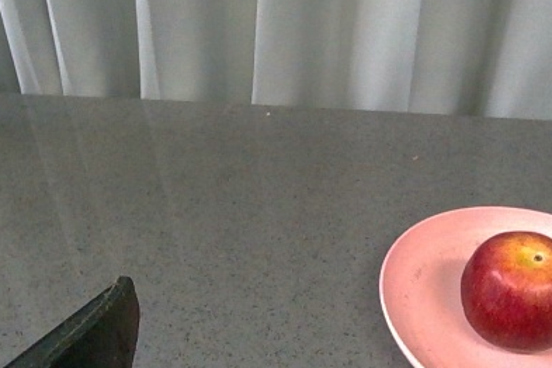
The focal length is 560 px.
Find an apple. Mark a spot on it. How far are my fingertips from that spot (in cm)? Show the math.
Where the fingertips would meet: pixel (355, 301), depth ≈ 10.2 cm
Apple: pixel (521, 280), depth ≈ 36.0 cm
Ahead = object depth - fingertip depth = 36.0 - 10.2 = 25.8 cm
Right of the fingertips ≈ 13.0 cm
Down from the fingertips ≈ 4.1 cm
Total distance = √(ahead² + right² + down²) = √(25.8² + 13.0² + 4.1²) = 29.2 cm
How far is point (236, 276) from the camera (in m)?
0.460
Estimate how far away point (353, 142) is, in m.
0.668
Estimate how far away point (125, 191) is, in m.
0.574
